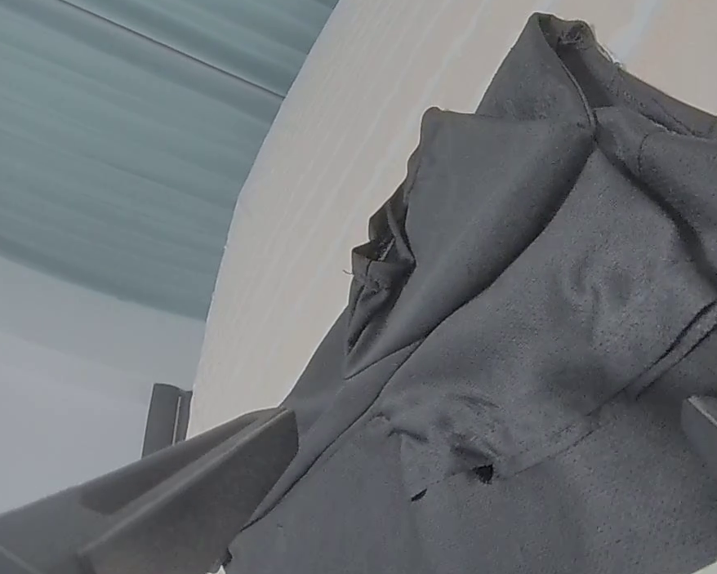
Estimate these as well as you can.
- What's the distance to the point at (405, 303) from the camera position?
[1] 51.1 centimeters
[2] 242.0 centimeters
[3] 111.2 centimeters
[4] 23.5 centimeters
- 4
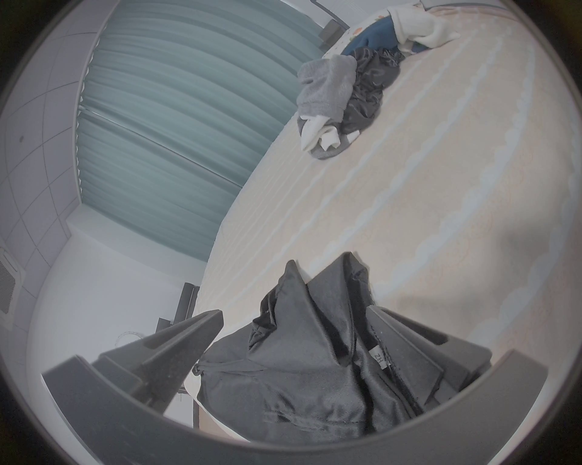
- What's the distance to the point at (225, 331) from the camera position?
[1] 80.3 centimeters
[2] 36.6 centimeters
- 2
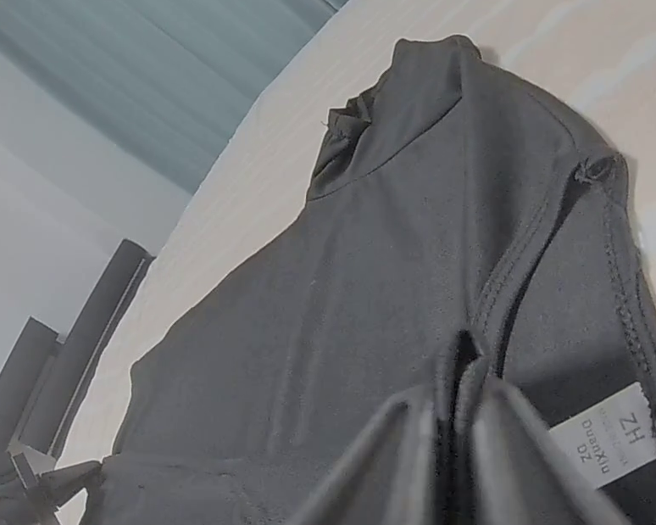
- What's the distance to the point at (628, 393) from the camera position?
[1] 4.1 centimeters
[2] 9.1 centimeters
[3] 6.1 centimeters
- 2
